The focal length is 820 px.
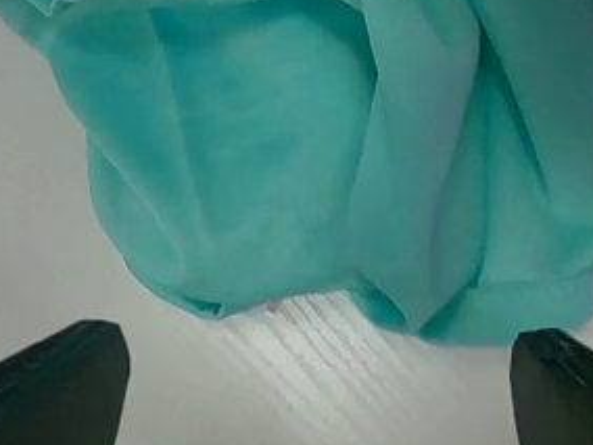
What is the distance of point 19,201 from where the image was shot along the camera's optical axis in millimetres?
287

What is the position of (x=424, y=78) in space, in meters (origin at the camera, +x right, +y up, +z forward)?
(0.028, 0.031, 0.177)

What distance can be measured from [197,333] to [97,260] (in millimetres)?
43

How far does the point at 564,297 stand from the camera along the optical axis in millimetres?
192

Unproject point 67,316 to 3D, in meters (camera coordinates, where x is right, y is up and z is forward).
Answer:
(-0.078, -0.033, 0.285)

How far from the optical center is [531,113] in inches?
7.24

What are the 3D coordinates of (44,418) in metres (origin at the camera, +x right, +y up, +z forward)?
(-0.035, -0.027, 0.114)

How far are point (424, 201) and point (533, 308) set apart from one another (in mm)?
40

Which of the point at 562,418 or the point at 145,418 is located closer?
the point at 562,418

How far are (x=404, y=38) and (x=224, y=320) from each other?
0.409 feet

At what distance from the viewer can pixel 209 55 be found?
8.64 inches

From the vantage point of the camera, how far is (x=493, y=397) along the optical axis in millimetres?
240

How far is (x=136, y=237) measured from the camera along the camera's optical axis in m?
0.226

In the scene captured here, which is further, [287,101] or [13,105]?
[13,105]

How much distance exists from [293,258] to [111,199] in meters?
0.061

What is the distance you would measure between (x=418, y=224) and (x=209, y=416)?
0.122 metres

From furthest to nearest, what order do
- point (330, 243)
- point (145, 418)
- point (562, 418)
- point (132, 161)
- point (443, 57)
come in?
point (145, 418) > point (132, 161) > point (330, 243) > point (443, 57) > point (562, 418)

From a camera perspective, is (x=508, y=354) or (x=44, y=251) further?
(x=44, y=251)

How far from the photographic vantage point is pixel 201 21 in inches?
8.68

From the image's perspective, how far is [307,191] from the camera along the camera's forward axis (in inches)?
7.97

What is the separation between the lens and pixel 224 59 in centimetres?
21.7

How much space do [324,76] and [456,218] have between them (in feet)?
0.159

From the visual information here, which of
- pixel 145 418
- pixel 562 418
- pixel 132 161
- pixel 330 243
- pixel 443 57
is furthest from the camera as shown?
pixel 145 418
